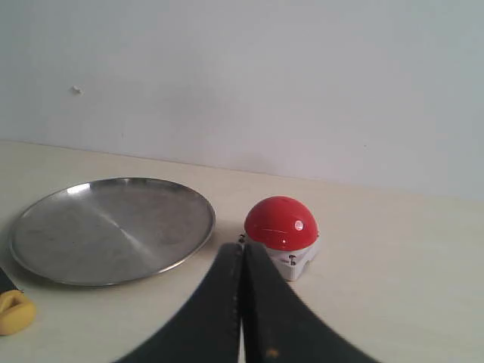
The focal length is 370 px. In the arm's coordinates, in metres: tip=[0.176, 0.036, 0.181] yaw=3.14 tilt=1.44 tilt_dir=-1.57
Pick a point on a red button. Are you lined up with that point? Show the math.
Red button: pixel (281, 224)
Where the gripper would land if lowered vertically: below the picture
Gap right in the picture: about 0.056 m
Gap up in the picture: about 0.260 m
Picture right, in the arm's axes = (cos(yaw), sin(yaw)) = (cos(3.14), sin(3.14)) = (-1.000, 0.002)
Picture up, in the arm's axes = (-sin(yaw), cos(yaw)) = (-0.002, -1.000)
Move = gap right * picture right + gap up * picture up = 0.056 * (-1.000, 0.002) + 0.260 * (-0.002, -1.000) = (-0.057, -0.260) m
Goal = tip + move = (0.176, 0.036) + (-0.057, -0.260) = (0.119, -0.224) m
Distance to move = sqrt((-0.057)^2 + (-0.260)^2) = 0.266 m
Lined up (within 0.02 m)? 0.266 >= 0.02, so no
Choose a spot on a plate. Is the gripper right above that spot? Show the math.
Plate: pixel (46, 257)
Where the gripper would land if lowered vertically: below the picture
Gap right in the picture: about -0.217 m
Gap up in the picture: about 0.252 m
Picture right, in the arm's axes = (cos(yaw), sin(yaw)) = (cos(3.14), sin(3.14)) = (-1.000, 0.002)
Picture up, in the arm's axes = (-sin(yaw), cos(yaw)) = (-0.002, -1.000)
Move = gap right * picture right + gap up * picture up = -0.217 * (-1.000, 0.002) + 0.252 * (-0.002, -1.000) = (0.216, -0.252) m
Goal = tip + move = (0.176, 0.036) + (0.216, -0.252) = (0.392, -0.216) m
Distance to move = sqrt(0.216^2 + (-0.252)^2) = 0.332 m
Lined up (within 0.02 m)? 0.332 >= 0.02, so no
